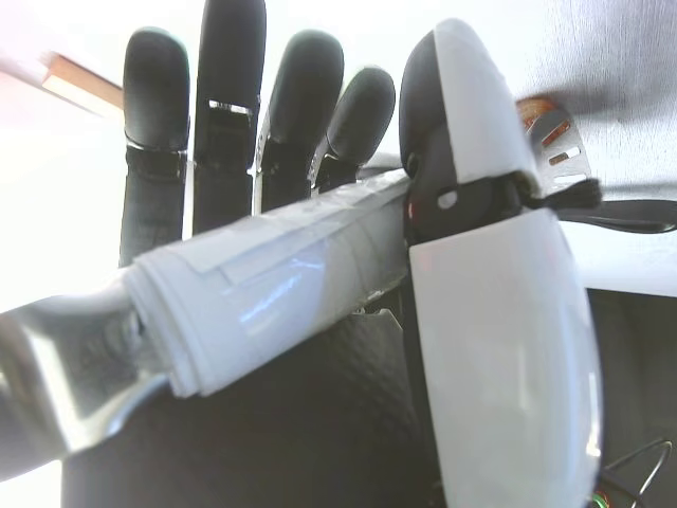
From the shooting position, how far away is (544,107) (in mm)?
154
